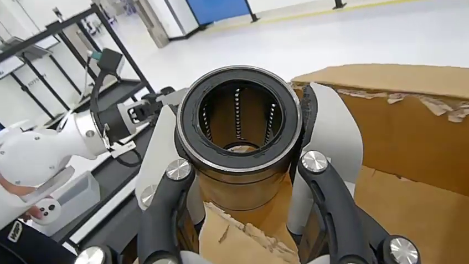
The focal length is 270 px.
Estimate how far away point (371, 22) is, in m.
2.45
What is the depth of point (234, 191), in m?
0.10
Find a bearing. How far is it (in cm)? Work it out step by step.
Pixel: (237, 158)
Edge pixels: (178, 109), (290, 160)
Size in pixels = sqrt((290 - 178)**2 + (160 - 109)**2) = 123 px
Real size ~ 4.7 cm
Depth = focal length * real size / size in pixels = 270 * 4.7 / 123 = 10.3 cm
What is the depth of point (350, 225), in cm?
6.9
